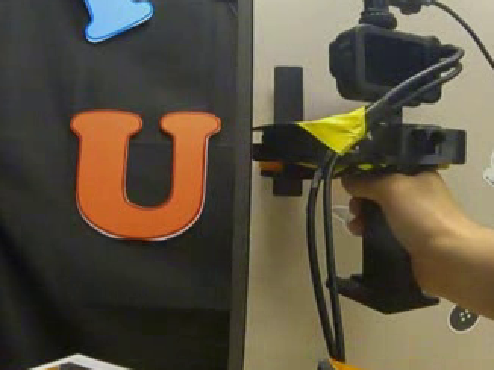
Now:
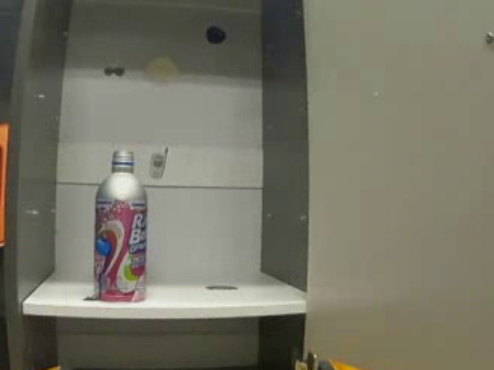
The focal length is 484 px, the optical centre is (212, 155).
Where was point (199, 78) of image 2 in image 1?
hidden
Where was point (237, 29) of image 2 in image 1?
hidden
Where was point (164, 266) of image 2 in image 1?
hidden
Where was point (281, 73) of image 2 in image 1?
hidden
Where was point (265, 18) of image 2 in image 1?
hidden
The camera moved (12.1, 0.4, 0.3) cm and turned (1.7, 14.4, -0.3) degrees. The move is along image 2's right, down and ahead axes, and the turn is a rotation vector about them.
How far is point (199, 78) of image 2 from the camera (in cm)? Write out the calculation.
Match in image 1: hidden, so can't triangulate
Depth ≈ 81.8 cm
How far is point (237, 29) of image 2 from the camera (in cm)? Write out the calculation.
Match in image 1: hidden, so can't triangulate
Depth ≈ 84.3 cm
